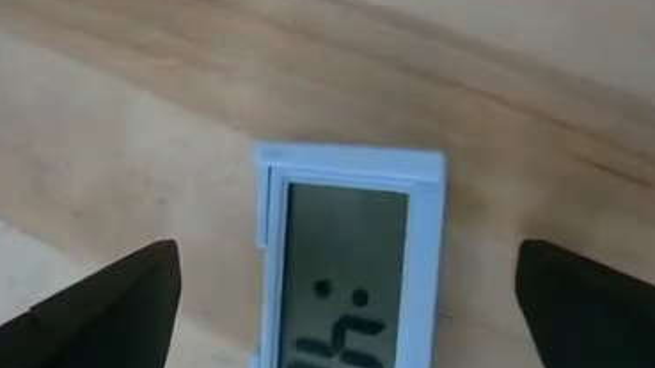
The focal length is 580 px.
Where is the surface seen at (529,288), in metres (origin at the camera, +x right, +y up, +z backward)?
(0.036, -0.019, -0.105)

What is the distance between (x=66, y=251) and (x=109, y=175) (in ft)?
0.07

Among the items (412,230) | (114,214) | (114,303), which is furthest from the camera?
(114,214)

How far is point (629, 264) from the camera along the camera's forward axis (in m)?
0.10

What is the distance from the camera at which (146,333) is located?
0.289ft

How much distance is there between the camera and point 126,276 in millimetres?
86

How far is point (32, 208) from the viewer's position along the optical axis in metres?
0.13

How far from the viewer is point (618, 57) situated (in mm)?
99

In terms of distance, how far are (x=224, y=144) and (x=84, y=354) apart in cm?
5.5

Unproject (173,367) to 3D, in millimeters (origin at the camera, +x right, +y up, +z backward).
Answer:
(-33, -39, -123)

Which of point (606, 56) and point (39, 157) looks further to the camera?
point (39, 157)

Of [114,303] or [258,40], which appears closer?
[114,303]

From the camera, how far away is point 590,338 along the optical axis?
0.09 m

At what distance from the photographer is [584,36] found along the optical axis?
0.326ft

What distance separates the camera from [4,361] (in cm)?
6.0

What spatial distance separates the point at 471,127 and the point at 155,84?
0.06 m

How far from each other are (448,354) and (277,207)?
4.3 centimetres

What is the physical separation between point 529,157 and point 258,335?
6.3cm

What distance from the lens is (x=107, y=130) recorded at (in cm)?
12.0

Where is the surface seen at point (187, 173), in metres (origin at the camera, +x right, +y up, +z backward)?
(-0.029, 0.002, -0.117)

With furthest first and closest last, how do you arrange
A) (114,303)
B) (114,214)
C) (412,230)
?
(114,214) → (412,230) → (114,303)

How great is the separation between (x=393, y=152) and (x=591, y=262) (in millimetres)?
37

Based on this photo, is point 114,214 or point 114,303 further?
point 114,214
